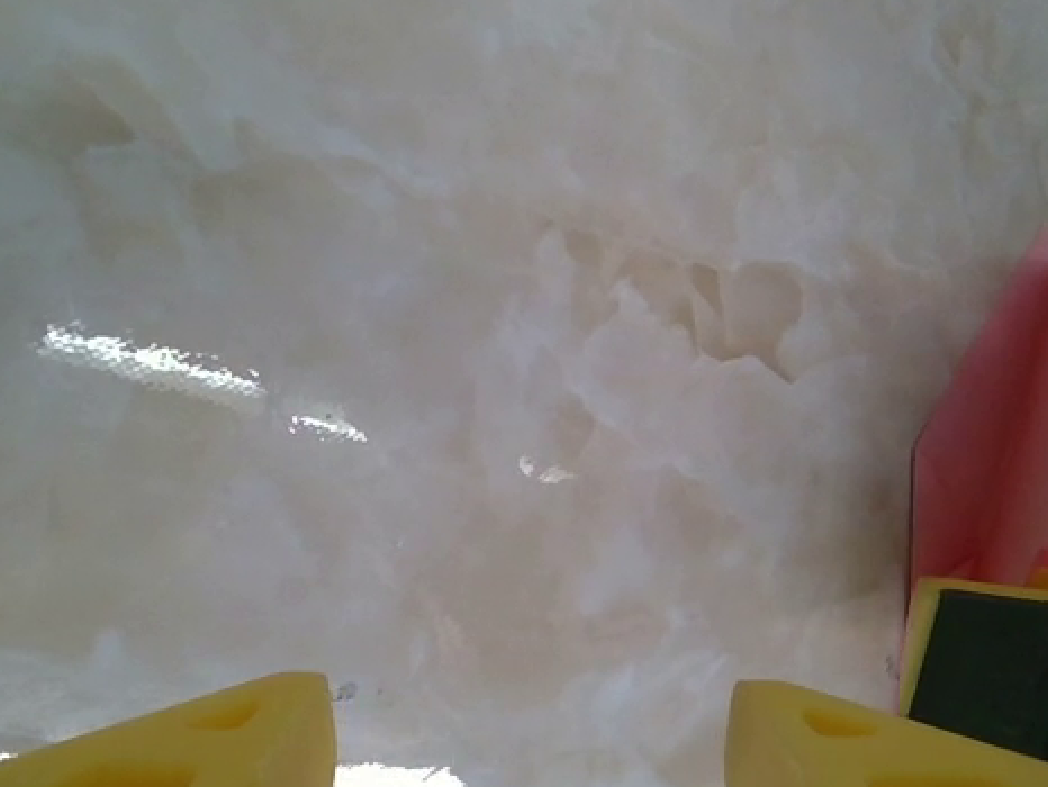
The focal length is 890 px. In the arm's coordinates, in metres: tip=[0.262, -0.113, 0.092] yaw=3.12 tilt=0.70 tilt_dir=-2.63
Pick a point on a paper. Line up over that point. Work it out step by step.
Paper: at (1037, 455)
Where the gripper would land: (267, 541)
Offset right in the picture: about 0.239 m
Offset up in the picture: about -0.006 m, ignoring height (the point only appears above the landing spot because of the viewpoint)
Picture right, in the arm's axes = (cos(yaw), sin(yaw)) = (cos(3.12), sin(3.12)) = (-1.000, 0.022)
Picture up, in the arm's axes = (-sin(yaw), cos(yaw)) = (-0.022, -1.000)
Move = offset right * picture right + offset up * picture up = 0.239 * (-1.000, 0.022) + (-0.006) * (-0.022, -1.000) = (-0.239, 0.011) m
Target = tip + move = (0.262, -0.113) + (-0.239, 0.011) = (0.023, -0.102) m
Distance to move = sqrt((-0.239)^2 + 0.011^2) = 0.239 m
Lined up before moving (within 0.02 m)? 0.239 >= 0.02, so no
